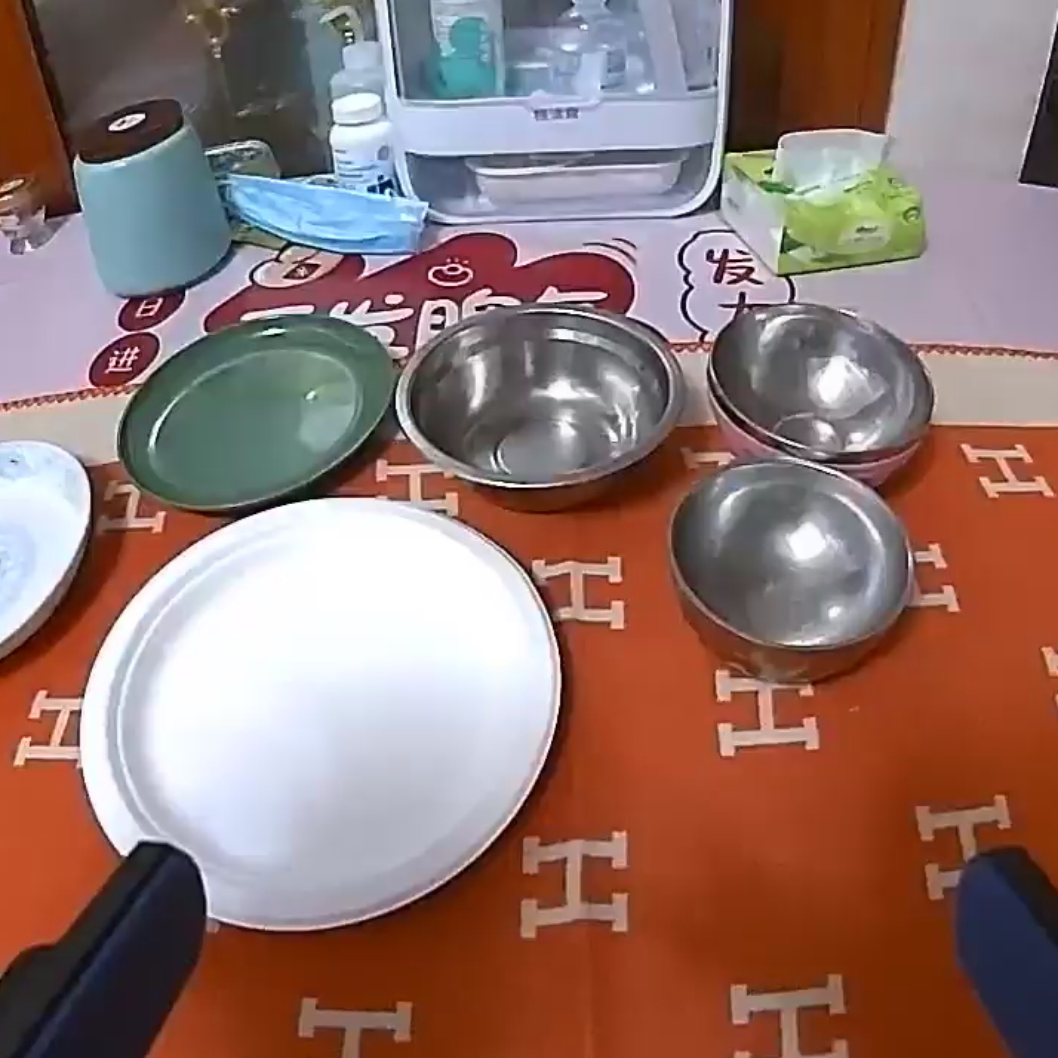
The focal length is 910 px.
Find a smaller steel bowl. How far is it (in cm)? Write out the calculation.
Pixel: (794, 566)
Edges: (684, 499), (888, 631)
Size in the image = √((888 - 684)² + (631 - 499)²) = 243 px
True size ≈ 10.9 cm
Depth = focal length × true size / size in the image = 910 × 10.9 / 243 = 40.8 cm
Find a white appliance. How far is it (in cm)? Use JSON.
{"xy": [556, 138], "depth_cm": 59.1}
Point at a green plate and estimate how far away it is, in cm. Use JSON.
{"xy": [234, 427], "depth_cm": 51.6}
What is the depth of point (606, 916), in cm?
34.6
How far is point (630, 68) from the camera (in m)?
0.58
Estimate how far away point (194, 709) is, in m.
0.40
